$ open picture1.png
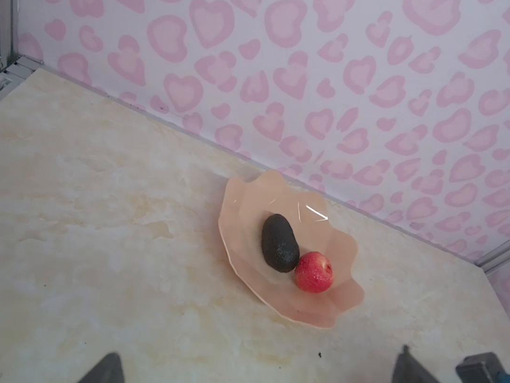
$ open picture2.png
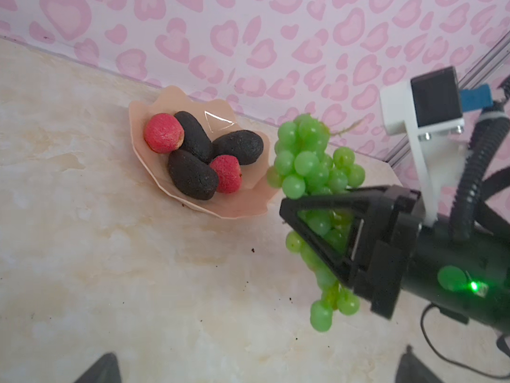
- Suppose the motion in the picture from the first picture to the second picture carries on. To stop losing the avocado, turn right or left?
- left
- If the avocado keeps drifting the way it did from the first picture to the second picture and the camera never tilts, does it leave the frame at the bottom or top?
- top
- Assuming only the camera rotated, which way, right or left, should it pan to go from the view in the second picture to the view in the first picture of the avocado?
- left
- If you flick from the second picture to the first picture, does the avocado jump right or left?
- right
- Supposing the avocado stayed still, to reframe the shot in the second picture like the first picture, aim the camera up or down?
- up
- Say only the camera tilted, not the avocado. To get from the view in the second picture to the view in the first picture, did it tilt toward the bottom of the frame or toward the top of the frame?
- toward the top of the frame
